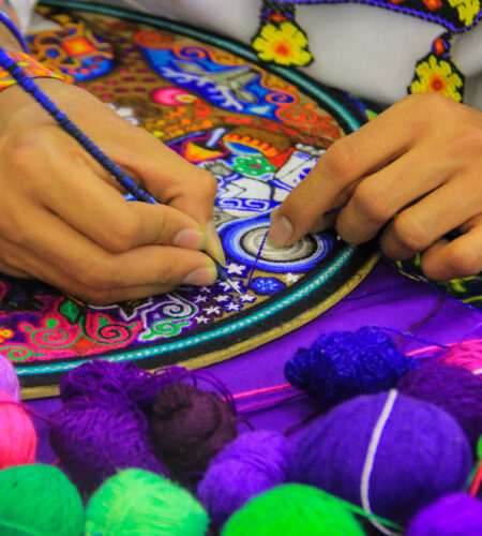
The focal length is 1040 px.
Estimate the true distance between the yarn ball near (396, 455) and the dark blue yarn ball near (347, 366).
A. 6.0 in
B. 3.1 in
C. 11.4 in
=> B
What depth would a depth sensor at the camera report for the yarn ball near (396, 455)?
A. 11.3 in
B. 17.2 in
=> B
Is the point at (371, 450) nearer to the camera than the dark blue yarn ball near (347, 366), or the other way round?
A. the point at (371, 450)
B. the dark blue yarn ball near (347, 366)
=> A
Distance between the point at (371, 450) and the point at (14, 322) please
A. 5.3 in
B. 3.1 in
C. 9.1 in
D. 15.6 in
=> C
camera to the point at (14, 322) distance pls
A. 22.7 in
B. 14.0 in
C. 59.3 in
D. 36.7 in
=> A
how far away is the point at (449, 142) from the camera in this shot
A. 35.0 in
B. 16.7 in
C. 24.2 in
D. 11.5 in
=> C
